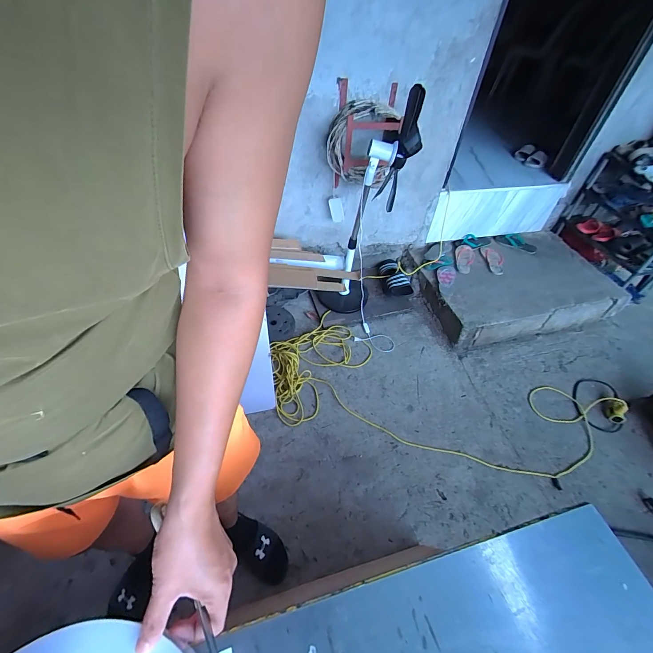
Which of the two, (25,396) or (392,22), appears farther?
(392,22)

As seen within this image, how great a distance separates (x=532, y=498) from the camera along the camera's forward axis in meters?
1.257

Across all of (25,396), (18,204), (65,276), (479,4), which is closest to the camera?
(18,204)

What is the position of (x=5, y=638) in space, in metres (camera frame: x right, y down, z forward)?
(-0.836, 0.812, 0.851)

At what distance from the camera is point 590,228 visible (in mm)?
1843

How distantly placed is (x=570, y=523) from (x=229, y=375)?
519 mm

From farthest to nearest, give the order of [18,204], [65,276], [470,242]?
[470,242] > [65,276] > [18,204]

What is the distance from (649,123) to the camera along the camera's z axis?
157.0cm

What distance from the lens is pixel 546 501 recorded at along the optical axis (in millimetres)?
1257

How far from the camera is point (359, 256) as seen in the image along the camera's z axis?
159.1 cm

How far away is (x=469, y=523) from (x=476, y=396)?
0.545 m

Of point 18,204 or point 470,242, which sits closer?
point 18,204

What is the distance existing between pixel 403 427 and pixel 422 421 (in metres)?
0.100

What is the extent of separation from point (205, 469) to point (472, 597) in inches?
14.70

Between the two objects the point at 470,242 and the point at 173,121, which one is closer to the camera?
the point at 173,121

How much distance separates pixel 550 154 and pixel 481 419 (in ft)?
5.035

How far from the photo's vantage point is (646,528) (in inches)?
48.49

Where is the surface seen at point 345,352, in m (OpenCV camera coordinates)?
(0.092, 0.124, 1.590)

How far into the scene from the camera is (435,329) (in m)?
1.722

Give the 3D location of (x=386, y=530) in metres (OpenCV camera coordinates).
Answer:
(0.204, 0.698, 1.117)

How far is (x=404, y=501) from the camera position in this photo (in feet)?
3.907

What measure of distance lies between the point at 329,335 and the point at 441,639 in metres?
1.319

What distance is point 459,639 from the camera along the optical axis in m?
0.382
